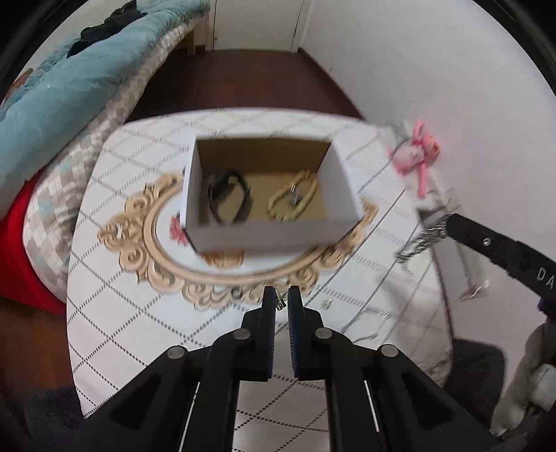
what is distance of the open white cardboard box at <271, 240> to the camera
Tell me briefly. Estimated at 0.225 m.
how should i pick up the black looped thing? grip it gently by the loop and lift it straight up so it doesn't snag on anything.
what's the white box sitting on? the patterned table
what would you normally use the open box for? holding or storing things
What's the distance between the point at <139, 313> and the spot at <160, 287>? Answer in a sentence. My estimate is 0.041 m.
